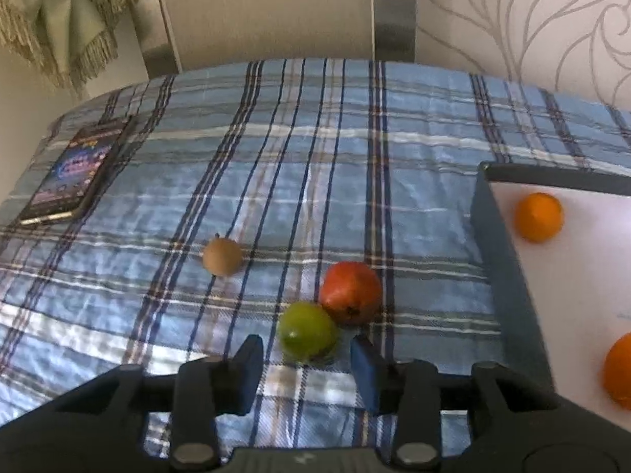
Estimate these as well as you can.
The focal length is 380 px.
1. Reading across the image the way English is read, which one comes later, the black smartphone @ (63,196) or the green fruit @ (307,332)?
the green fruit
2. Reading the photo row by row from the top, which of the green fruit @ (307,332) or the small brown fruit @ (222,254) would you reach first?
the small brown fruit
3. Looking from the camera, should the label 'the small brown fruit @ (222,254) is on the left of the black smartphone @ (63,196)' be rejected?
yes
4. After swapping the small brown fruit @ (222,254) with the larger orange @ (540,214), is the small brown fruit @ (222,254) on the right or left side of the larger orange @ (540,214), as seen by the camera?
right
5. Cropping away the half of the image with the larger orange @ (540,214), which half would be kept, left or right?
left
